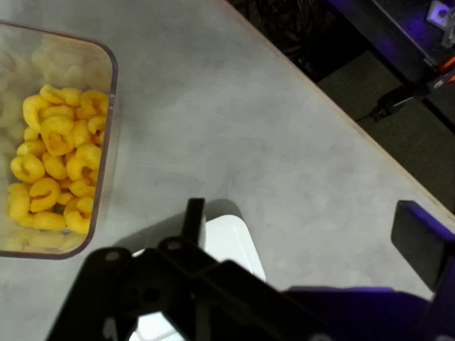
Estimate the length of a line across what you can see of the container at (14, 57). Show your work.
True size ≈ 16.9 cm
Opposite edges: (10, 256), (43, 29)
Size in the image = √((43 − 10)² + (256 − 29)²) = 229 px
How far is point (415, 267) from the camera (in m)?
0.140
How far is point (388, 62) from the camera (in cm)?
53.4
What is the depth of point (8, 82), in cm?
36.6
